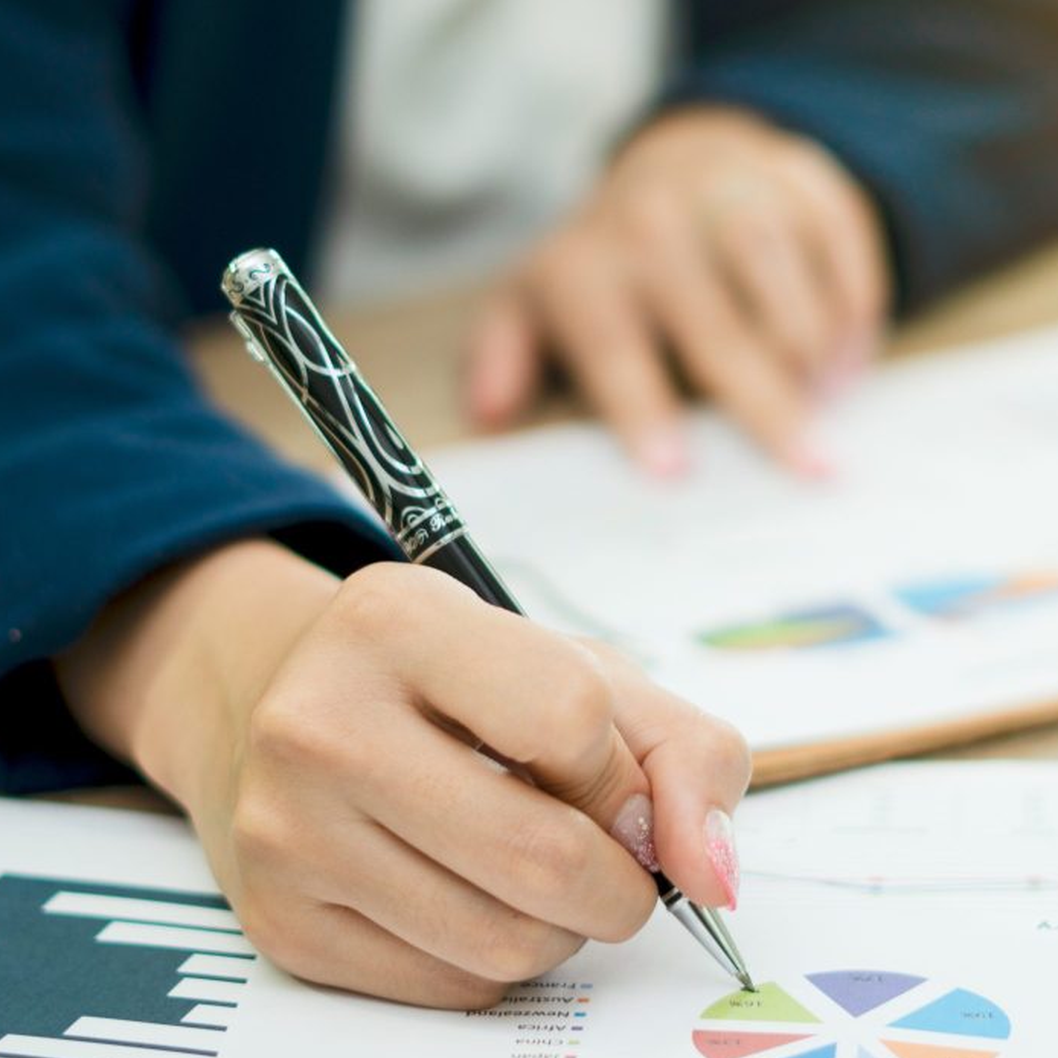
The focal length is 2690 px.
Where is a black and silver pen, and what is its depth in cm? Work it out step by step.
Position in the image: (389, 474)
Opposite edges: (238, 264), (752, 988)
Span in pixels = √((752 − 238)² + (988 − 264)²) = 888 px
Physical span ≈ 12.5 cm
Distance = focal length × physical span ÷ span in pixels = 2690 × 12.5 ÷ 888 = 37.9 cm
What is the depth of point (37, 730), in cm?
43.6
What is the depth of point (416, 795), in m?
0.363
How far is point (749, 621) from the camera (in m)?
0.470
